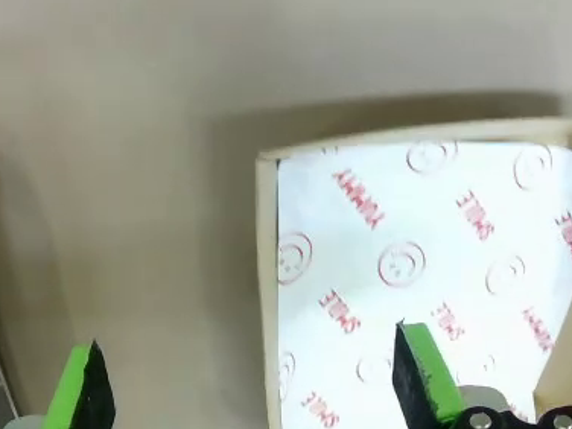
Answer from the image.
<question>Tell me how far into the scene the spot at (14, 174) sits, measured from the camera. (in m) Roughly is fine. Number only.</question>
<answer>0.17</answer>
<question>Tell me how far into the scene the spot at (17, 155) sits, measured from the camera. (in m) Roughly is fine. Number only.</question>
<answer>0.17</answer>
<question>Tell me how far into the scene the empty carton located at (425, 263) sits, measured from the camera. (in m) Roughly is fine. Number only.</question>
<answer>0.20</answer>
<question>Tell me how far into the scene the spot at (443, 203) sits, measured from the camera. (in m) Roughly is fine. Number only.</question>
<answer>0.19</answer>
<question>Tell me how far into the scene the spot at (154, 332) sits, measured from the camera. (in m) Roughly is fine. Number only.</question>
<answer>0.20</answer>
